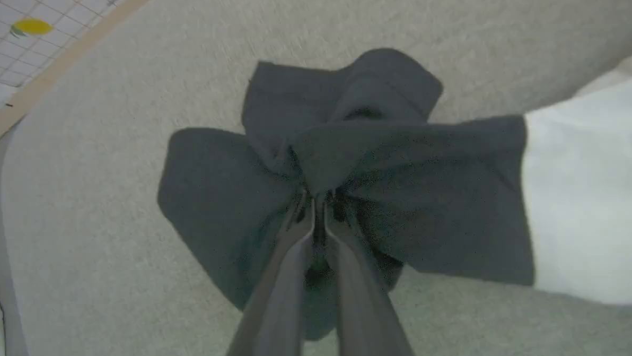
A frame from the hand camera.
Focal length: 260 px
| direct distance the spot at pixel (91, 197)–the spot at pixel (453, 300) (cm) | 23.4 |
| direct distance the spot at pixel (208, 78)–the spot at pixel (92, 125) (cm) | 10.8 |
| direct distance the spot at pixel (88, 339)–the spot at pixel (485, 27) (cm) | 30.9 |
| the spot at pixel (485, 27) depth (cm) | 11.3 |
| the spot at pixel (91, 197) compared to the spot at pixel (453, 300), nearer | spot at pixel (453, 300) |
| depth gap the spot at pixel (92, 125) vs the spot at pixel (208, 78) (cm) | 3.0 |
